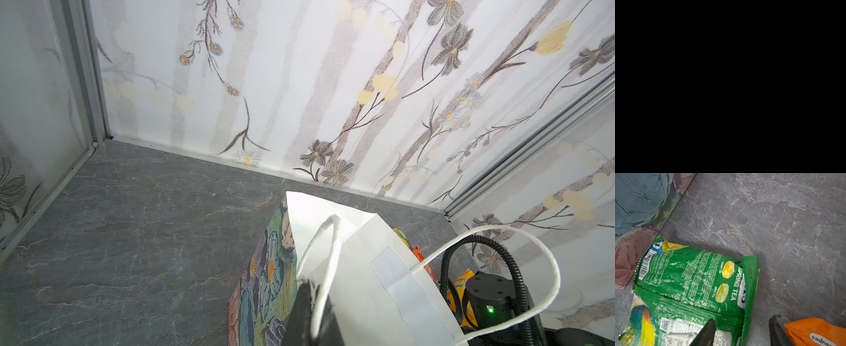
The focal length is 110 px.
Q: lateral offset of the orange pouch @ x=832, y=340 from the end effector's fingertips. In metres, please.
0.083 to the right
